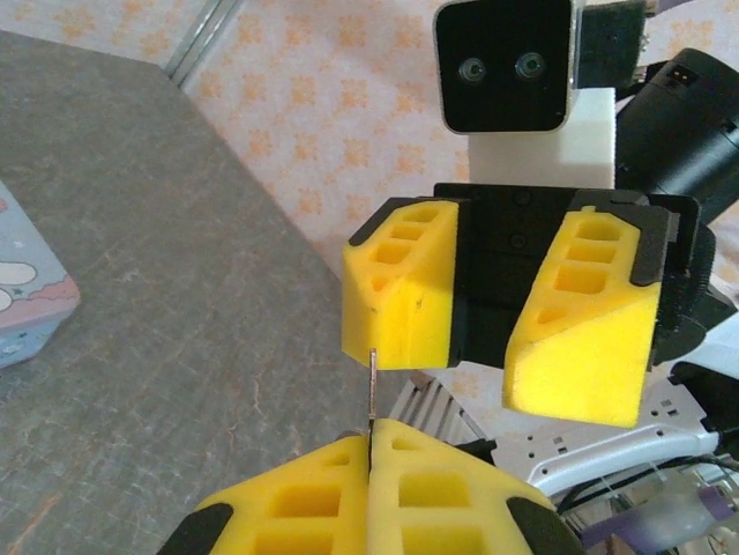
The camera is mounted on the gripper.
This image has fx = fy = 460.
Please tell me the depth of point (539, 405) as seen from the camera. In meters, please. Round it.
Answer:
Approx. 0.09 meters
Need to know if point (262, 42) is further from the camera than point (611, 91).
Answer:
Yes
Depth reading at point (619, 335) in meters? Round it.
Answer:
Approx. 0.09 meters
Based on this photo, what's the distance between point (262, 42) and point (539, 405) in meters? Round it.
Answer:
Approx. 0.84 meters
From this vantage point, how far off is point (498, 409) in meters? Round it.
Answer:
Approx. 0.79 meters
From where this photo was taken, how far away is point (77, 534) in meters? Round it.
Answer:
Approx. 0.31 meters
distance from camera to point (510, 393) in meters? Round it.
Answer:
Approx. 0.09 meters
